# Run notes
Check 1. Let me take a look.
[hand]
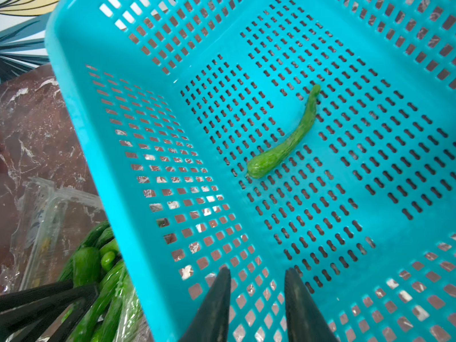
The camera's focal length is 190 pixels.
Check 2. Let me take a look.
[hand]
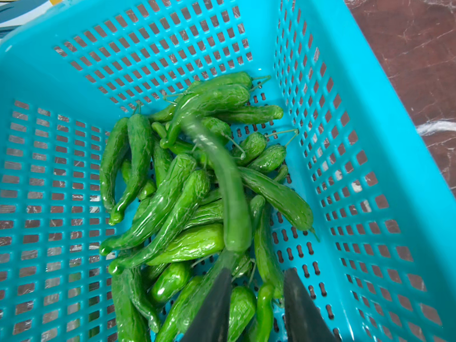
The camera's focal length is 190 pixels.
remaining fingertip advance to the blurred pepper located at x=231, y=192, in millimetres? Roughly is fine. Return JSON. {"result_mm": 68}
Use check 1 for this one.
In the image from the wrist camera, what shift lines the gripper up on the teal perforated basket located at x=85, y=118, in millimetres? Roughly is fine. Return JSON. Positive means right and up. {"right_mm": -107, "up_mm": 60}
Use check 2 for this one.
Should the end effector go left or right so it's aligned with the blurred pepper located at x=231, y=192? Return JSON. {"result": "left"}
